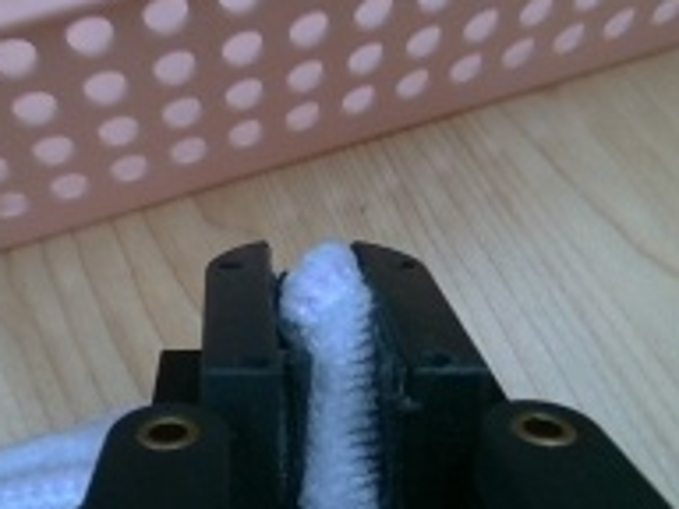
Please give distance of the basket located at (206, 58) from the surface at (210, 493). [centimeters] 11.4 centimeters
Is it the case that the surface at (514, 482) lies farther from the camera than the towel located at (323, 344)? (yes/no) No
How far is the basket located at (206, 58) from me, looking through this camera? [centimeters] 15.7 centimeters
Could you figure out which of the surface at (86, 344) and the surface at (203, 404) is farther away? The surface at (86, 344)
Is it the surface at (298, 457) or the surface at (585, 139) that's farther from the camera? The surface at (585, 139)
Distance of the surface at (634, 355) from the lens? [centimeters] 19.5 centimeters
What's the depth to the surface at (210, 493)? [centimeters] 6.2 centimeters
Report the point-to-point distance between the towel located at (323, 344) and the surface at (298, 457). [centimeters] 1.4 centimeters
